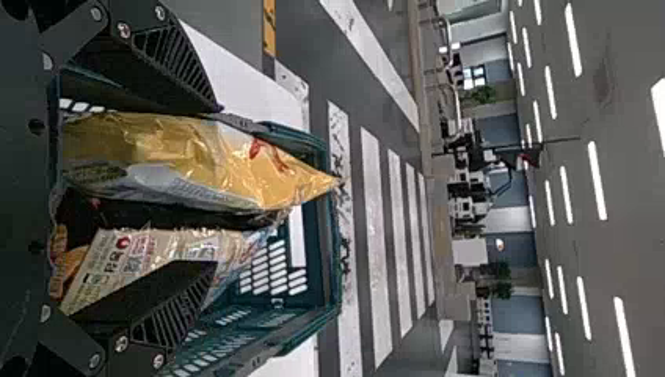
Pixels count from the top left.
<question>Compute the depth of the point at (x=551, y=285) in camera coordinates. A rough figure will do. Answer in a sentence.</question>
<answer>The point at (x=551, y=285) is at a depth of 1070 cm.</answer>
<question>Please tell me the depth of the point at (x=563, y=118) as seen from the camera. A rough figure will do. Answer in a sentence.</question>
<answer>From the viewpoint of this photo, the point at (x=563, y=118) is 690 cm away.</answer>
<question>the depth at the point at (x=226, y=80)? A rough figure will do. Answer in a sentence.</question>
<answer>The point at (x=226, y=80) sits 49 cm from the camera.</answer>
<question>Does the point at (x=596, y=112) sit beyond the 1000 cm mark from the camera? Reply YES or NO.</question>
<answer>NO.</answer>
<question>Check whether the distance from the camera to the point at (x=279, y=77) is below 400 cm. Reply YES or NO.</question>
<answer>YES.</answer>
